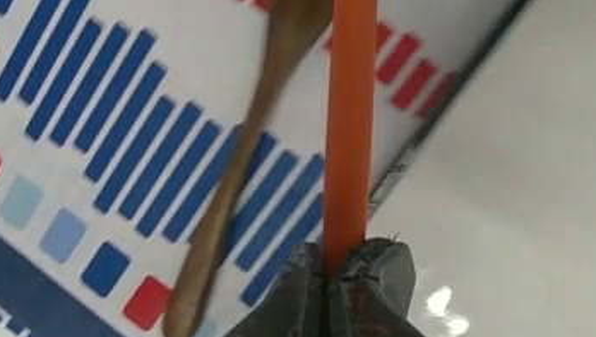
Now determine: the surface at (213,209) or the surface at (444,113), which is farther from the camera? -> surface at (213,209)
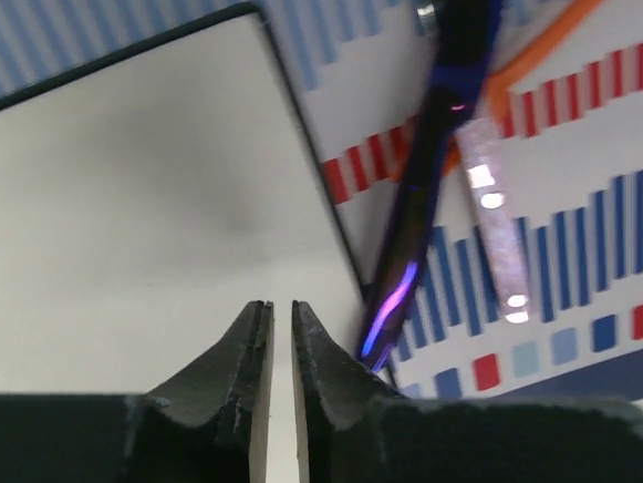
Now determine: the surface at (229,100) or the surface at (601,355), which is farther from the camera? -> surface at (601,355)
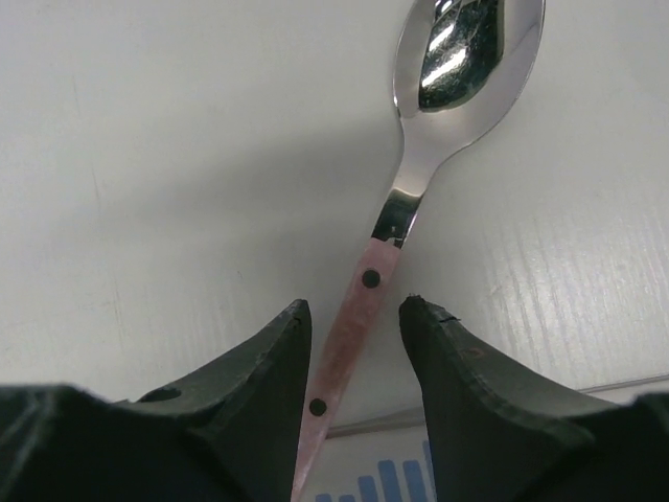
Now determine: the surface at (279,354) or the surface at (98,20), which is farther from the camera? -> surface at (98,20)
